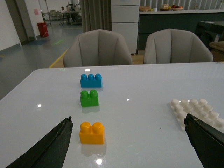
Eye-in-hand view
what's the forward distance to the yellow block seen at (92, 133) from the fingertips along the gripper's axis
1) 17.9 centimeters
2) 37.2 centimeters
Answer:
1) 17.9 centimeters
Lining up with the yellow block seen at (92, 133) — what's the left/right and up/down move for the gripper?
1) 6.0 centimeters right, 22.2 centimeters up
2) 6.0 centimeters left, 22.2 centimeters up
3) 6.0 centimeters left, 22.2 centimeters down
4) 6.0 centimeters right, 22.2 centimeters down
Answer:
3) 6.0 centimeters left, 22.2 centimeters down
